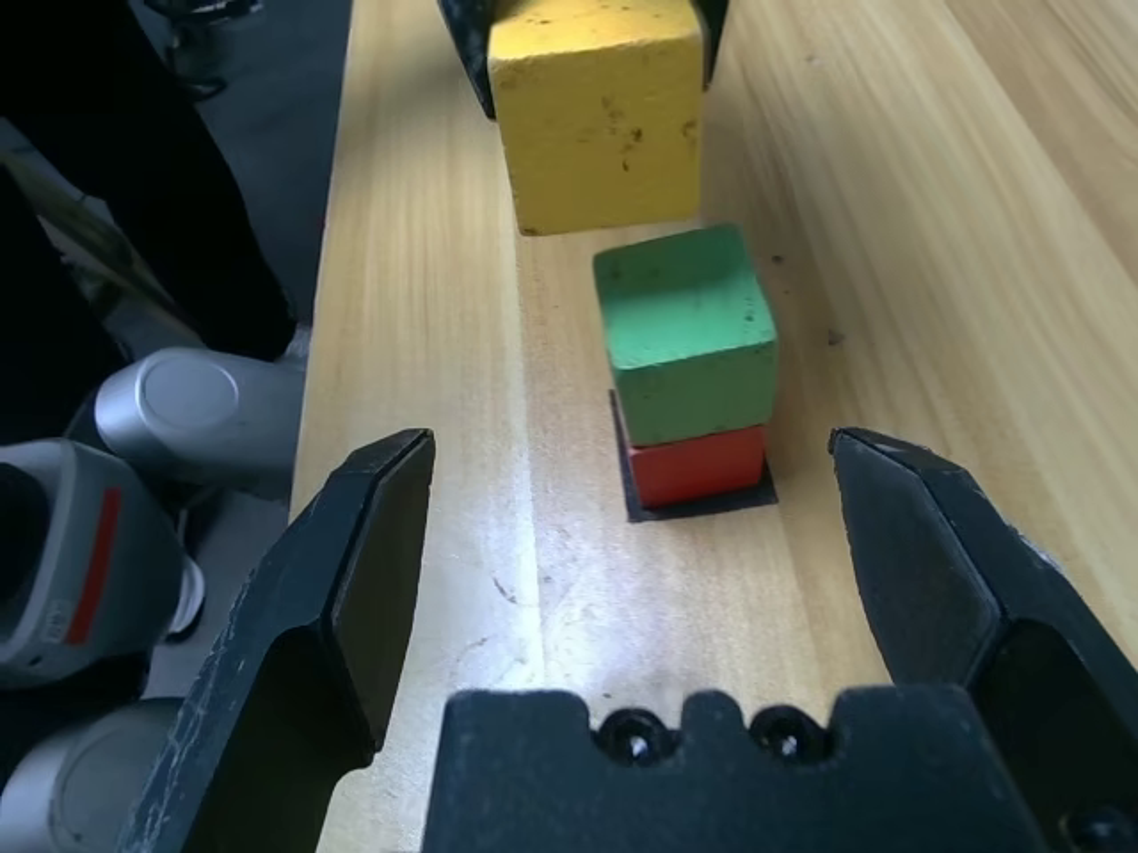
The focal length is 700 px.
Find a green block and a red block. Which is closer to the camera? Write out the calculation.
Green block: pixel (685, 333), depth ~ 17.3 cm
Red block: pixel (699, 464), depth ~ 20.8 cm
Compare the depths: 17.3 < 20.8
Closer: green block
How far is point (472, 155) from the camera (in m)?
0.339
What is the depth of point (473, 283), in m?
0.294
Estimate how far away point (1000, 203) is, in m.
0.265
